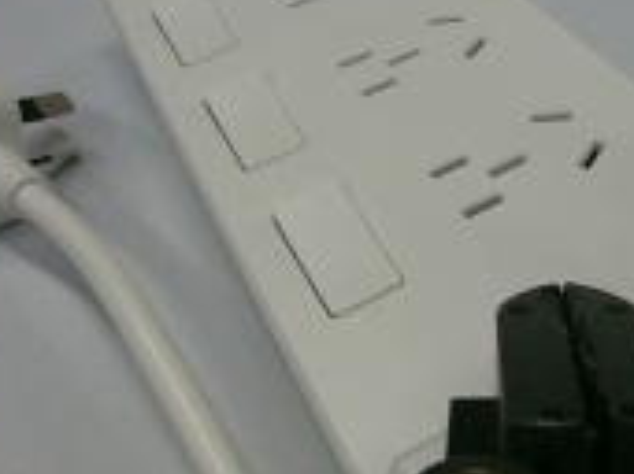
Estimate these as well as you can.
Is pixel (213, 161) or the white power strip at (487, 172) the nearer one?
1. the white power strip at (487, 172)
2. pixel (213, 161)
1. the white power strip at (487, 172)
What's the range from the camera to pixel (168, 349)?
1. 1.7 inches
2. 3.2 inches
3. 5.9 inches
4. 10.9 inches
3. 5.9 inches
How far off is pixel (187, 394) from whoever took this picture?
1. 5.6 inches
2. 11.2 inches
1. 5.6 inches
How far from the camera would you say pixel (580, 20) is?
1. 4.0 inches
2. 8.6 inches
2. 8.6 inches
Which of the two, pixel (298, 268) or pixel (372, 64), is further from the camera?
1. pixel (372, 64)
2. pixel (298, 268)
1. pixel (372, 64)
